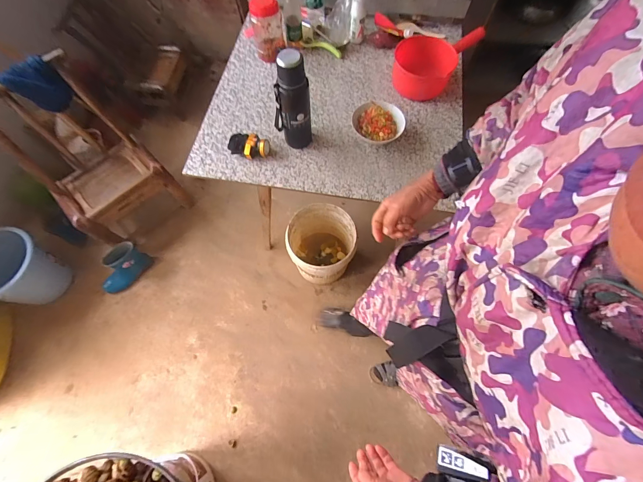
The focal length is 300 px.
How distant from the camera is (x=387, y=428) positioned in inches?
45.29

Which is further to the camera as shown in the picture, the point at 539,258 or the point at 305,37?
the point at 305,37

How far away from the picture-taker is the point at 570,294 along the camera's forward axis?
0.592 feet

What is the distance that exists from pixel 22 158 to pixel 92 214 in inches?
11.51

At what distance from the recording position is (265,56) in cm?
102.2

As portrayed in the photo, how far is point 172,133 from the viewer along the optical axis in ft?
5.654

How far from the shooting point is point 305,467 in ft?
3.717

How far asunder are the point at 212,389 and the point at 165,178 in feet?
2.995

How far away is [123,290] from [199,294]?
1.151ft

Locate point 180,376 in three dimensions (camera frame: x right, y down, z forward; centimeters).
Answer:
(-57.7, 55.8, 124.1)

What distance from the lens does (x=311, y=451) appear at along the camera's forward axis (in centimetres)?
114.7

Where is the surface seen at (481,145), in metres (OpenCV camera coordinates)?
(0.232, -0.139, 0.441)

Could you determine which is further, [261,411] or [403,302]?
[261,411]

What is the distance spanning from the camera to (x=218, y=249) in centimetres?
146.3

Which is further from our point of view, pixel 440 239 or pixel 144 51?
pixel 144 51

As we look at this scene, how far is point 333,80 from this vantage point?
39.85 inches

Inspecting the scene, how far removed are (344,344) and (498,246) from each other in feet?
3.658

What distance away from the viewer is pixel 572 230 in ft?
0.612

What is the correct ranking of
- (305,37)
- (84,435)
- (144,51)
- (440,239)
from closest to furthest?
(440,239), (305,37), (84,435), (144,51)

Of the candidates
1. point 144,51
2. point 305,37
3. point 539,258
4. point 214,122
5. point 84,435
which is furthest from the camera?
point 144,51

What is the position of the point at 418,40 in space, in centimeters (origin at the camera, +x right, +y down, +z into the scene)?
(29.8, -61.4, 92.7)

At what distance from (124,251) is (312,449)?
1.084 metres

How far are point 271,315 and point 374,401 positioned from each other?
0.546 m
